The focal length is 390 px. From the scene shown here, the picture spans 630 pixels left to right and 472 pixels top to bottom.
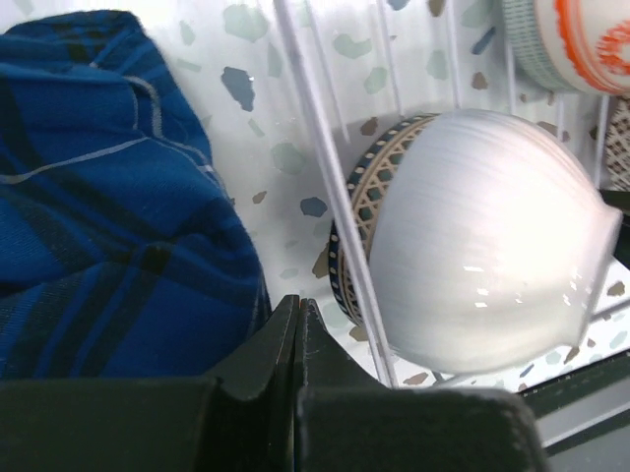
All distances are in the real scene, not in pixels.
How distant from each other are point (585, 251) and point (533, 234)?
0.019 meters

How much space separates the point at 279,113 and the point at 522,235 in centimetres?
12.5

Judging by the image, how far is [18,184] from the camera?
0.100m

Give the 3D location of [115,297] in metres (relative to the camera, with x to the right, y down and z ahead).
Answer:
(-0.054, 0.015, 0.099)

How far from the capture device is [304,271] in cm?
23.5

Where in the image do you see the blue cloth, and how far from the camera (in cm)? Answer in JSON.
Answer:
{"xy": [99, 197], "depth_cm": 11.4}

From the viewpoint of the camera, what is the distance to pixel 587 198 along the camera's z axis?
0.421 ft

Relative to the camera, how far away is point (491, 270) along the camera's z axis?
0.416 ft

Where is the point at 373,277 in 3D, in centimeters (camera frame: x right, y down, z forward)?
(2.0, 1.5, 14.6)

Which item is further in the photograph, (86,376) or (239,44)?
(239,44)

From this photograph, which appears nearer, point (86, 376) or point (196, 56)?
point (86, 376)

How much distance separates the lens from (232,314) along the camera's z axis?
0.385ft

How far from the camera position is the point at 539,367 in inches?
13.28

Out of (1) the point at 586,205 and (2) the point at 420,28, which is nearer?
(1) the point at 586,205

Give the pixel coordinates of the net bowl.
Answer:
(366, 197)

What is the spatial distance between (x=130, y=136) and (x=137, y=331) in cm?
7.5

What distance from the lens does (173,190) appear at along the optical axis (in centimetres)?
12.1

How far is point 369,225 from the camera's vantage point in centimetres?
14.4

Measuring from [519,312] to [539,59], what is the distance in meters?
0.121
